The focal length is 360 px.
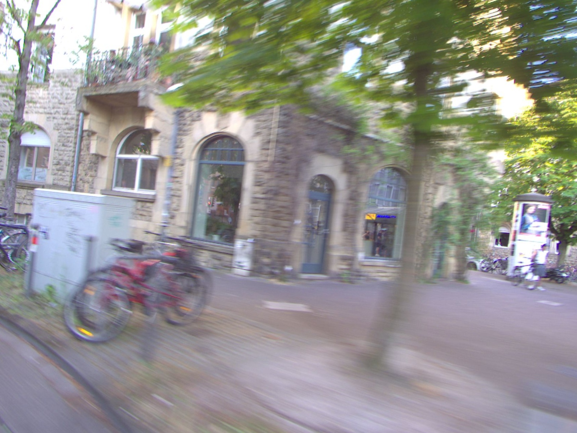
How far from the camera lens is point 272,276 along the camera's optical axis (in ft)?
28.5

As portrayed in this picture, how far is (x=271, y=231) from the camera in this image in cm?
865

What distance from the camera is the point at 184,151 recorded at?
394 inches

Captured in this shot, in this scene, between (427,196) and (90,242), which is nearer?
(427,196)

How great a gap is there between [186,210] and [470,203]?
9.92 meters

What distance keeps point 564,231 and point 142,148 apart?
22.2 metres

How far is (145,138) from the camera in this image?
14372mm

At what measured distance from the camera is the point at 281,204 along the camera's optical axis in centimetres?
879

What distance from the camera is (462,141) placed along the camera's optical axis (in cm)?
351

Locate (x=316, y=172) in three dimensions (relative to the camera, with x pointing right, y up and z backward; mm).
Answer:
(731, 1100, -9317)

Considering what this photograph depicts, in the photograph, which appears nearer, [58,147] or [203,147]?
[203,147]

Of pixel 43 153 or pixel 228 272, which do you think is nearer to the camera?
pixel 228 272

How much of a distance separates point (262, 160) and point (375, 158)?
11.7 ft

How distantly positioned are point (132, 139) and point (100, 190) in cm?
320

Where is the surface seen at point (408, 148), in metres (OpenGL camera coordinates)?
(1.15, 0.63, -3.44)

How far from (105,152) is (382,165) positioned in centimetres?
870

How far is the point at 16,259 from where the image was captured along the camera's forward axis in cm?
614

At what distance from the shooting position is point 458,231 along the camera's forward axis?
37.4ft

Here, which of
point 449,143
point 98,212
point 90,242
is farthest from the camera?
point 98,212

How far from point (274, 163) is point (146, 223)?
14.8 ft

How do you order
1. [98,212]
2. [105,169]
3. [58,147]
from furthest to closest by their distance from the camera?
[58,147] → [105,169] → [98,212]

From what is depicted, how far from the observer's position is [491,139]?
121 inches

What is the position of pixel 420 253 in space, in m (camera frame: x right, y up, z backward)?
(1.26, -0.34, -3.39)
